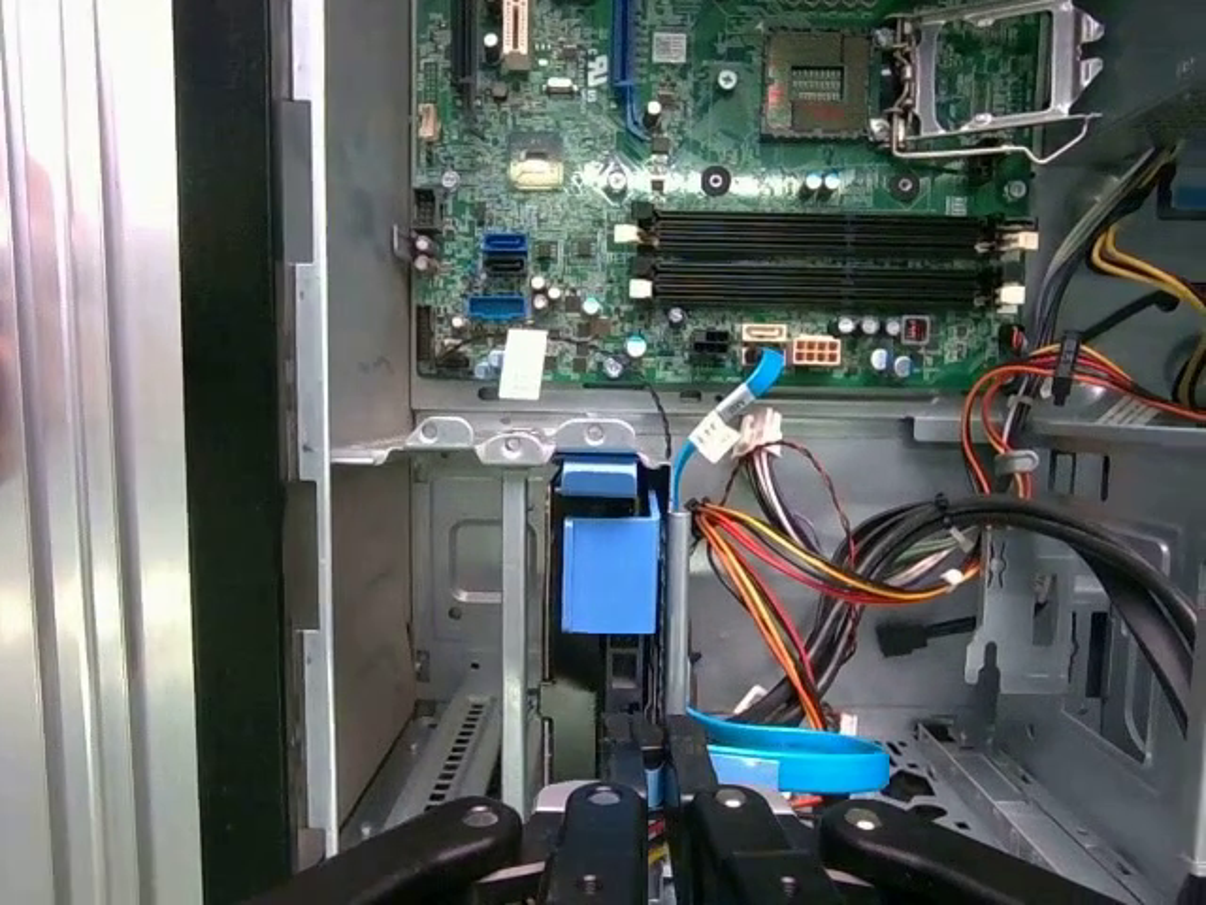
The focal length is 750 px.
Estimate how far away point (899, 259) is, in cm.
29.4
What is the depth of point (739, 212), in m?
0.297
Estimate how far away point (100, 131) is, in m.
0.314
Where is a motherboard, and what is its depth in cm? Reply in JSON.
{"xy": [660, 183], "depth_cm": 29.4}
